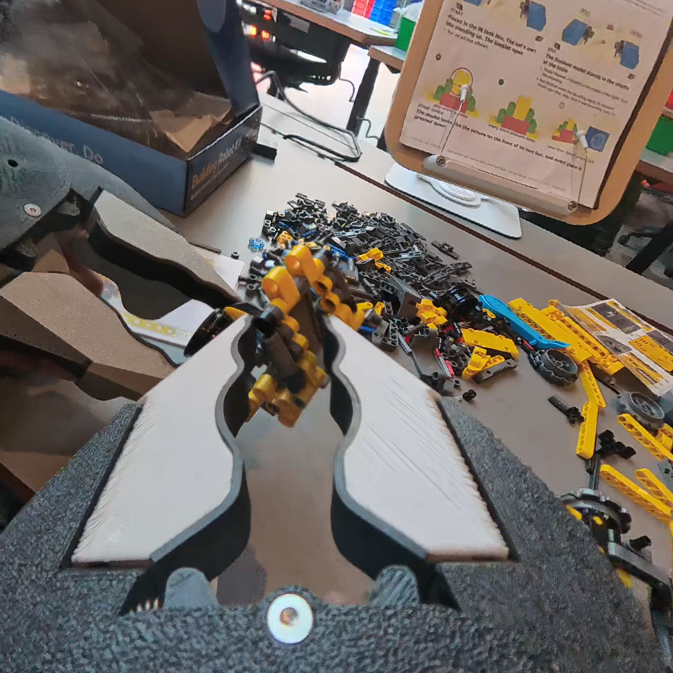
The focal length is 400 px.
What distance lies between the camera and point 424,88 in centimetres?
53.6

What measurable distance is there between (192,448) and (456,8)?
62.4 cm

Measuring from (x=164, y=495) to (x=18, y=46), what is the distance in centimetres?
52.0

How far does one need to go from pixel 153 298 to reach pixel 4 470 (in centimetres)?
11.4

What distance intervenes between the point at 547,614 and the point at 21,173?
8.47 inches

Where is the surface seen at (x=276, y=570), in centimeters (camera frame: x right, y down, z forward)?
(-3.1, 11.8, 19.0)

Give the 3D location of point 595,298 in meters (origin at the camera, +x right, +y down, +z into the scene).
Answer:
(0.332, -0.044, 0.578)

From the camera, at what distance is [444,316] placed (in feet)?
1.352

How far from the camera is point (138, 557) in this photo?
5.7 cm

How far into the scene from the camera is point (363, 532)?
69 mm

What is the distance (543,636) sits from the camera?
0.179ft

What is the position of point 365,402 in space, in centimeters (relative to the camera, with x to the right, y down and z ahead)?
(0.6, 1.6, 9.6)

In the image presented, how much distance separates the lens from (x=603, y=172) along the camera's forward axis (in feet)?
1.958

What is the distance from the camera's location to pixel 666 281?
2873 mm

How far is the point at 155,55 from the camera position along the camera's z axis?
1.391 ft

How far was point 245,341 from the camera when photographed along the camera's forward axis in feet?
0.389
